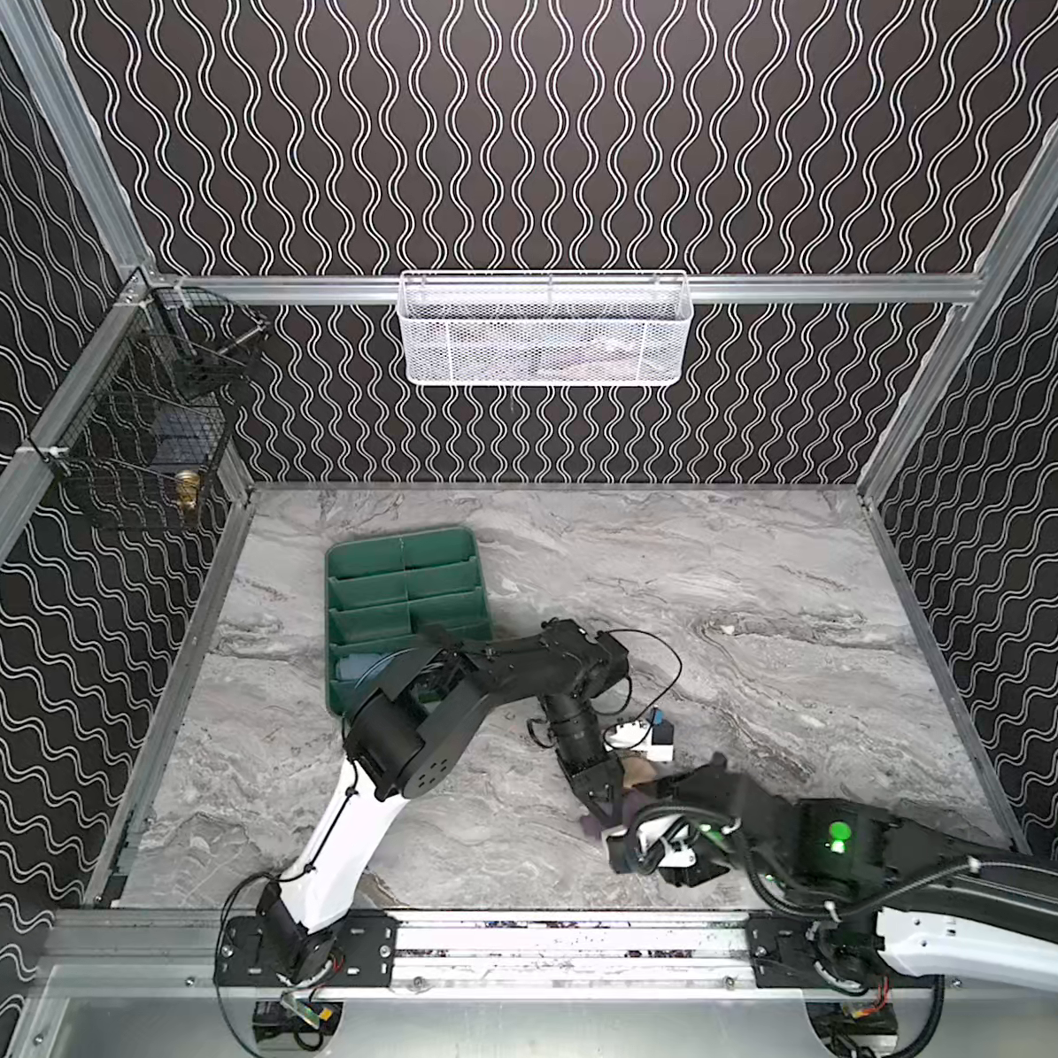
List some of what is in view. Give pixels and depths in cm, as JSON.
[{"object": "small brass object", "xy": [186, 482], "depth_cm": 83.1}, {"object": "black wire basket", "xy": [149, 430], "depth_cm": 93.9}, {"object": "white wire basket", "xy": [451, 336], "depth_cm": 87.4}]
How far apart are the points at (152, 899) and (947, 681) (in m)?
1.16
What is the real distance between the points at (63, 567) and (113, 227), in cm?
44.8
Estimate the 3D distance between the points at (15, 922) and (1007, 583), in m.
1.29
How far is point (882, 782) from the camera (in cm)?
89.2
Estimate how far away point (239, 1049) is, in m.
0.70
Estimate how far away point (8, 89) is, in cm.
70.9
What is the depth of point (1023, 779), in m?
0.88
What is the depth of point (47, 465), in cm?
71.2
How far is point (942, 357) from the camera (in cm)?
101.8
